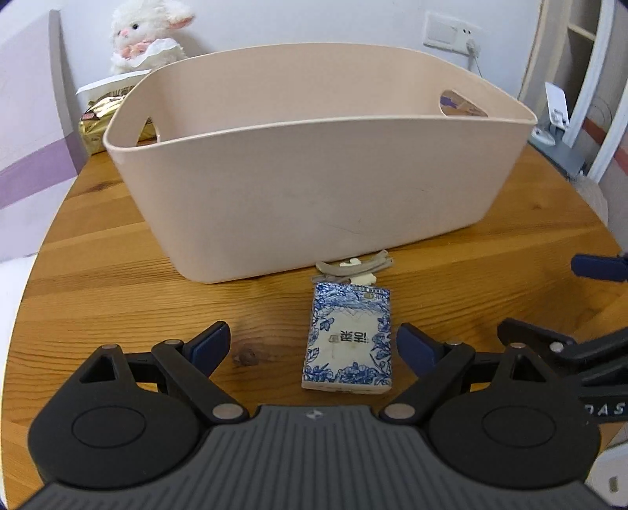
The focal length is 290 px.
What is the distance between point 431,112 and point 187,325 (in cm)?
32.1

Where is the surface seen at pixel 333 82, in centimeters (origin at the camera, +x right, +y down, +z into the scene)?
(2.0, -19.0, 28.1)

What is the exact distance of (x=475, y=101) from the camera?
224 mm

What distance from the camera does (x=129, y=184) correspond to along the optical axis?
0.389 ft

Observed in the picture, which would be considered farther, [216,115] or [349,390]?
[216,115]

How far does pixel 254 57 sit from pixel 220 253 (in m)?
0.208

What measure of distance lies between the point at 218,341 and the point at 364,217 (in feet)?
0.344

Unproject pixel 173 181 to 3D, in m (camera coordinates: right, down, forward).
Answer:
(-0.061, -0.032, 0.114)

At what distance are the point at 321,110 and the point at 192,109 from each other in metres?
0.141

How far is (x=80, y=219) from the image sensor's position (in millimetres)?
244

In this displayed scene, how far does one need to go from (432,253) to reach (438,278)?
24 millimetres

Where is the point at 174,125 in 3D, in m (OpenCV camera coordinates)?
(-0.138, -0.128, 0.244)

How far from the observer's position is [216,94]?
25.1 centimetres

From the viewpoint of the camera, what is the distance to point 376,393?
5.79 inches

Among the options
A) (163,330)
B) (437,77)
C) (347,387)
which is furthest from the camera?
(437,77)

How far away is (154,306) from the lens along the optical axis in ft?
0.609

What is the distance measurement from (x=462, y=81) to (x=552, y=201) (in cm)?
20.3

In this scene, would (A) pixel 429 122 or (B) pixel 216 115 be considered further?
(B) pixel 216 115

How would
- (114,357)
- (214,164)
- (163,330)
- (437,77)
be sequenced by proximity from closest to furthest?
(114,357) → (214,164) → (163,330) → (437,77)

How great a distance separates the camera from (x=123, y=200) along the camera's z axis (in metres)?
0.260

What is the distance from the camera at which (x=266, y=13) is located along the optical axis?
41.3 cm

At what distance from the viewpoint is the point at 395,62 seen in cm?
27.4

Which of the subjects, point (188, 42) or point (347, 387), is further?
point (188, 42)
